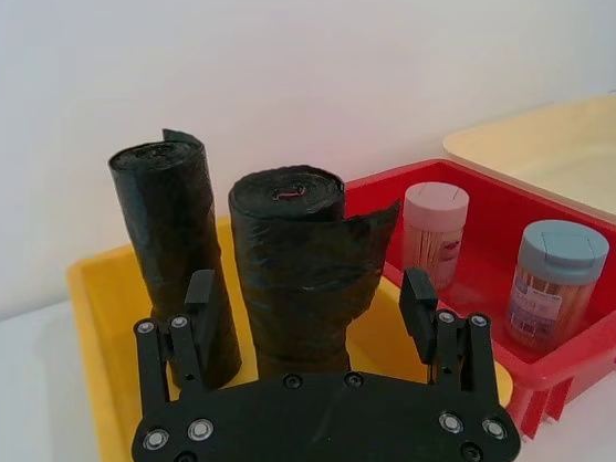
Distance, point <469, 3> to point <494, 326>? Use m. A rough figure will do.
0.35 meters.
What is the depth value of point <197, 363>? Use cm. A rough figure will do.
14 centimeters.
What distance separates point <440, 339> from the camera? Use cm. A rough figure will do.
15 centimeters.
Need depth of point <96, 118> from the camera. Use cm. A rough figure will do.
36 centimeters.
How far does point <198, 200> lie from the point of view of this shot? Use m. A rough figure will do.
0.24 meters.
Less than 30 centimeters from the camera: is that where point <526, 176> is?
No.
